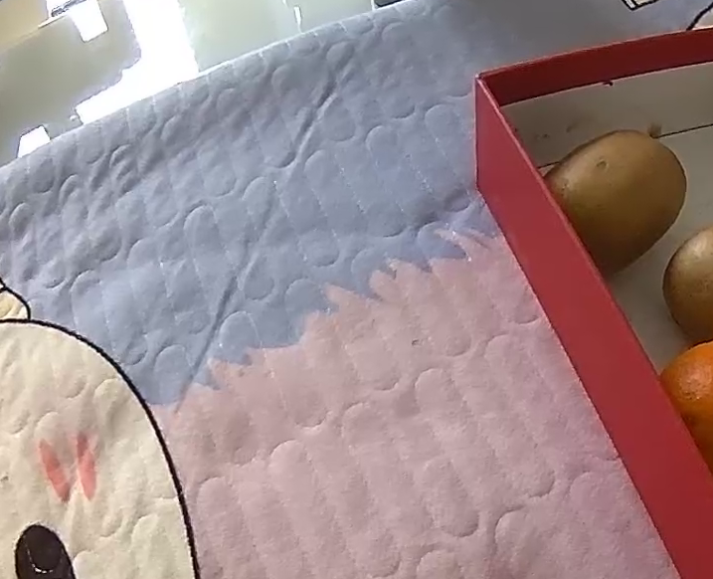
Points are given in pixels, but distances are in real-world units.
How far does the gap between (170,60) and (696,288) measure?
37.1cm

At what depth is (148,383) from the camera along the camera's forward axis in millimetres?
311

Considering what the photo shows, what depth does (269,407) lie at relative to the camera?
0.295 metres

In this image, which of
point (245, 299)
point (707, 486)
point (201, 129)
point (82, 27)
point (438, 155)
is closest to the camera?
point (707, 486)

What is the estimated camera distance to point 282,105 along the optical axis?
0.386m

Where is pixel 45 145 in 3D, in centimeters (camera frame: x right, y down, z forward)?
(-18.2, -8.9, 40.0)

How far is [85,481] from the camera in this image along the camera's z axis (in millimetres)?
291

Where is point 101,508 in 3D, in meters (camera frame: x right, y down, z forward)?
(-0.107, 0.083, 0.283)

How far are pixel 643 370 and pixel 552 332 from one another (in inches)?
3.26

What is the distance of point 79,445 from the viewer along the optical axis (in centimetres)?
30.0

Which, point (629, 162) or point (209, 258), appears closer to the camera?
point (629, 162)

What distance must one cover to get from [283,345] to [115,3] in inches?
14.94

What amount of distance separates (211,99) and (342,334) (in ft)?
0.548

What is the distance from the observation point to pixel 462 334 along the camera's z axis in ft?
0.981

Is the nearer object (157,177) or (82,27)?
(157,177)

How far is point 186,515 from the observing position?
274mm

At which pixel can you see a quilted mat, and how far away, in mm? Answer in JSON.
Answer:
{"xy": [132, 364], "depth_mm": 318}

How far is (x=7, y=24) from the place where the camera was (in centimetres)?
59.4
